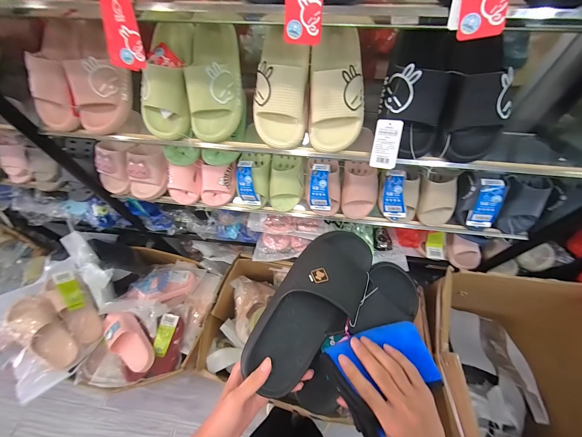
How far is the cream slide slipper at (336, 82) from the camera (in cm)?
49.9
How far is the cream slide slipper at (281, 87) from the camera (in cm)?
51.1
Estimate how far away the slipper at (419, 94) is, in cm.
47.7
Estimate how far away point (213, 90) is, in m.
0.499
